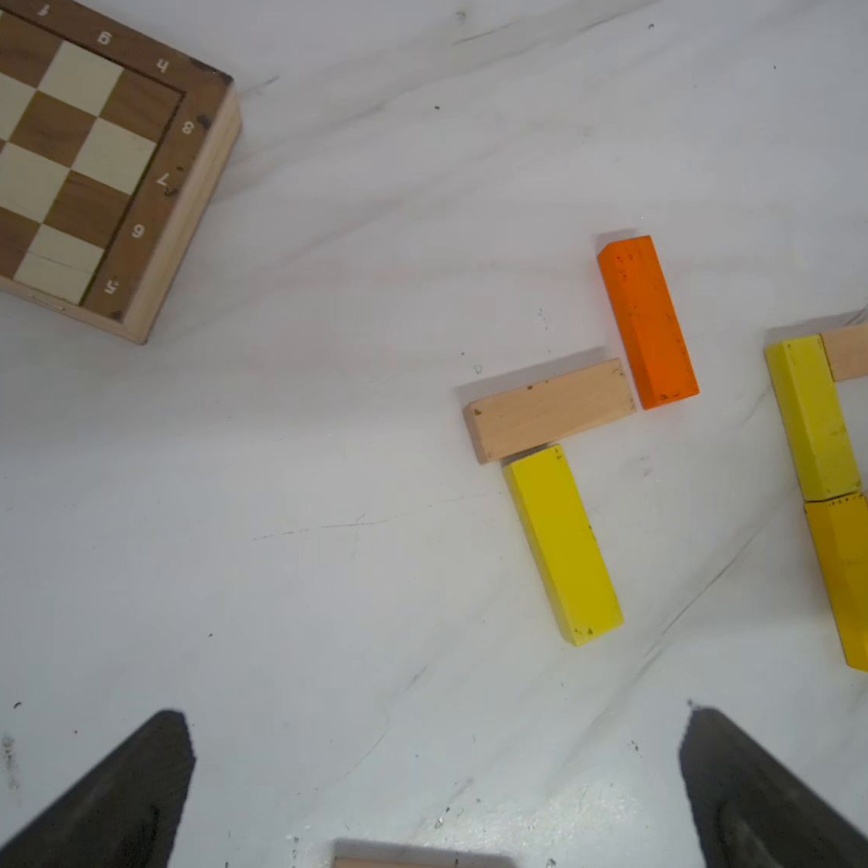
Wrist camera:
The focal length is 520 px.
Query: What's the range from the camera to the orange block at (648, 324)?
Result: 28.3 cm.
Query: Wider than 5 cm? I mean the yellow plank at (541, 482).
Result: No
Query: How wide is the orange block at (648, 324), so I know how far to open the claw?
Result: Somewhere near 3.2 cm.
Query: Length of the orange block at (648, 324)?
Result: 8.7 cm or so.
Query: Let me check the distance from the yellow plank at (541, 482) to the orange block at (648, 324).
Result: About 10.5 cm apart.
